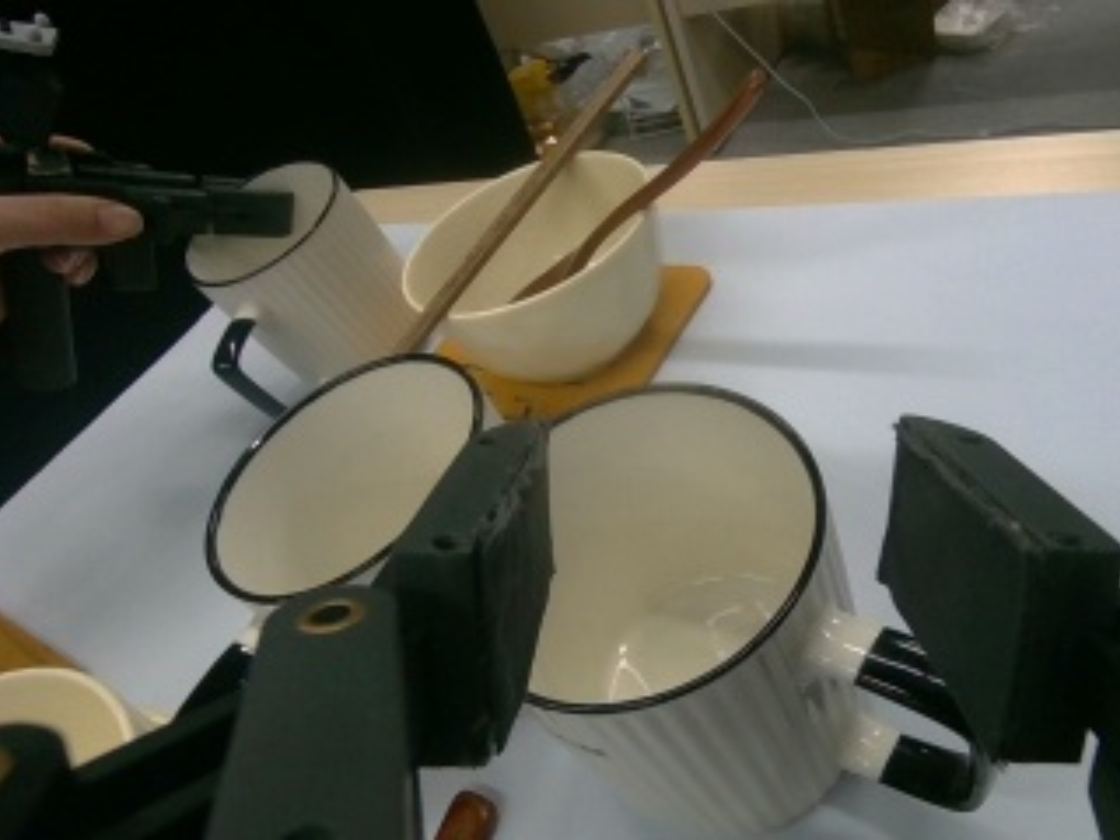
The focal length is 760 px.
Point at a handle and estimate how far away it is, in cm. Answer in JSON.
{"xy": [236, 334], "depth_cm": 36.3}
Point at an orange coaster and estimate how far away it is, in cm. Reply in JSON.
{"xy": [663, 334], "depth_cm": 36.0}
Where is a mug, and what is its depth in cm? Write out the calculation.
Pixel: (306, 292)
Endpoints: (231, 315), (382, 233)
Size in pixels = sqrt((382 - 231)^2 + (315 - 233)^2) = 172 px
Real size: about 8.1 cm
Distance = focal length * real size / size in pixels = 760 * 8.1 / 172 = 35.8 cm
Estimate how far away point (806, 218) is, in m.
0.395
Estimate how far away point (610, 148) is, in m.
2.040
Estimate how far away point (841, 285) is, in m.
0.351
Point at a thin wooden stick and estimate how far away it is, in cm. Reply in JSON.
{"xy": [621, 78], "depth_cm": 39.7}
